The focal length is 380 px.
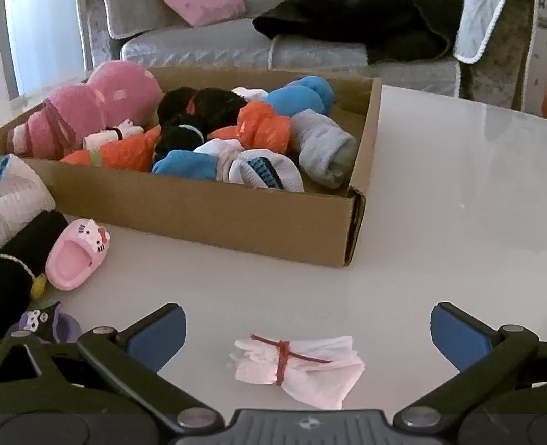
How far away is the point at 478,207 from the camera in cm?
24.9

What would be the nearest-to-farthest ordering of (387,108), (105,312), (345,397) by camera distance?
(345,397)
(105,312)
(387,108)

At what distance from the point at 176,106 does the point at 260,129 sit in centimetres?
9.5

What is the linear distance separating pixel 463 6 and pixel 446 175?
0.968m

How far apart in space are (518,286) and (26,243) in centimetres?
28.3

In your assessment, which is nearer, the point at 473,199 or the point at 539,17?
the point at 473,199

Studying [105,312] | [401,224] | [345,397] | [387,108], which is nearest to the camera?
[345,397]

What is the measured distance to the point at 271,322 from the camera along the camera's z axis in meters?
0.177

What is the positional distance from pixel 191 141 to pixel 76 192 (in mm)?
86

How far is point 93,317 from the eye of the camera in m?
0.179

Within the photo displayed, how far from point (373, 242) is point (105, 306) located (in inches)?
6.20

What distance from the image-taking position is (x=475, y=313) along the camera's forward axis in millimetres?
172

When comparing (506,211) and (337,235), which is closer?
(337,235)

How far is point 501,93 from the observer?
940 millimetres

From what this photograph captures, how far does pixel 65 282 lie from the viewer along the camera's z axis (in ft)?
0.603

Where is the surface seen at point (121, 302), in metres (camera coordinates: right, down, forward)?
(-0.082, 0.042, 0.188)

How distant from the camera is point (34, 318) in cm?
14.8

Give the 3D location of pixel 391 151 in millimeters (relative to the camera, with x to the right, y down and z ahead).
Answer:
(103, -62, 319)

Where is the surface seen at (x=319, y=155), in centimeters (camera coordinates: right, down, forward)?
(2.9, -4.3, 23.8)

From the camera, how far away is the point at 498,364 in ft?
0.223

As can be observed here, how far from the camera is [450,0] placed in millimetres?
926

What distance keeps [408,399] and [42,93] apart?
685 millimetres

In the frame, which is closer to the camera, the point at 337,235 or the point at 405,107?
the point at 337,235
